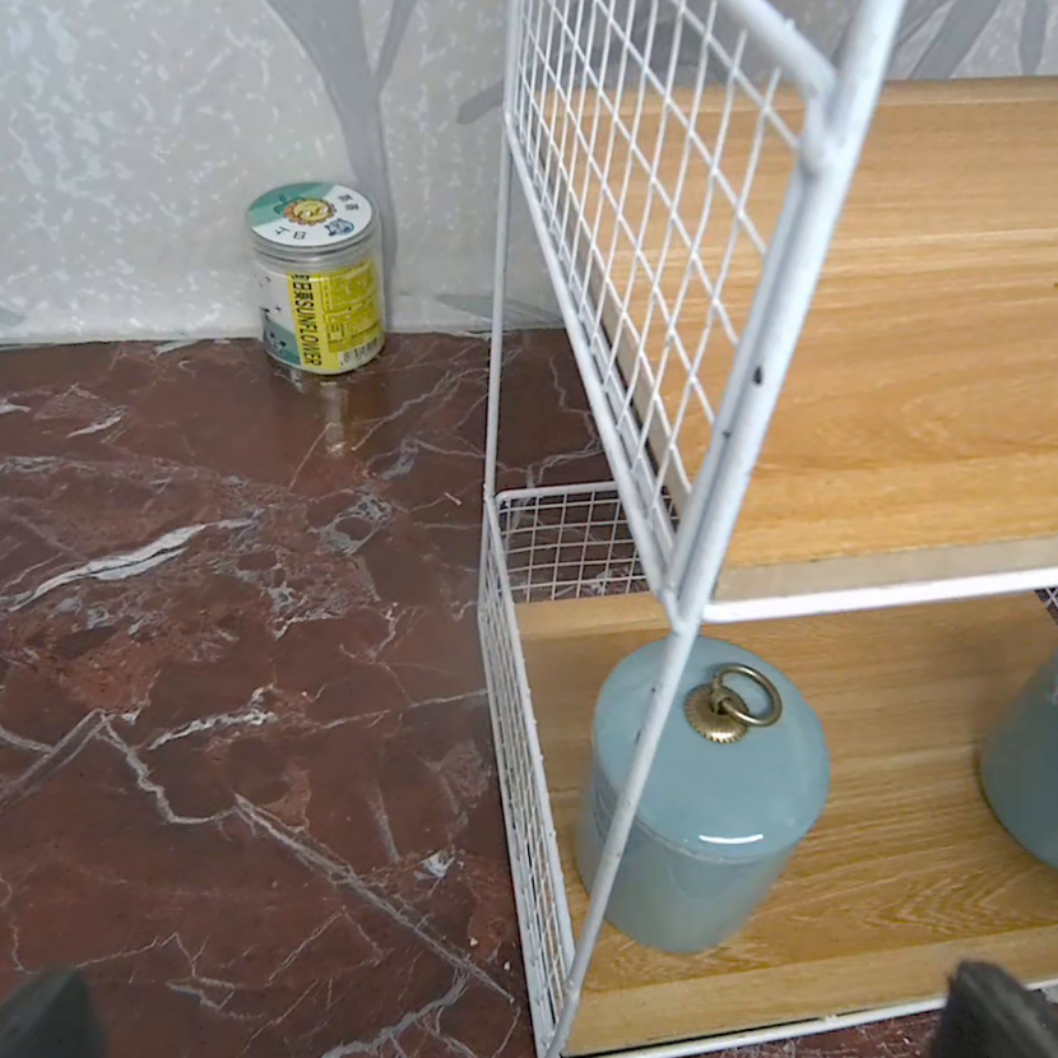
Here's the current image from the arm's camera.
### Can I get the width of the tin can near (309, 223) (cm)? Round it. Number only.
7

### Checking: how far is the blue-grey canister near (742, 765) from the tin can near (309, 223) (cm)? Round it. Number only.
40

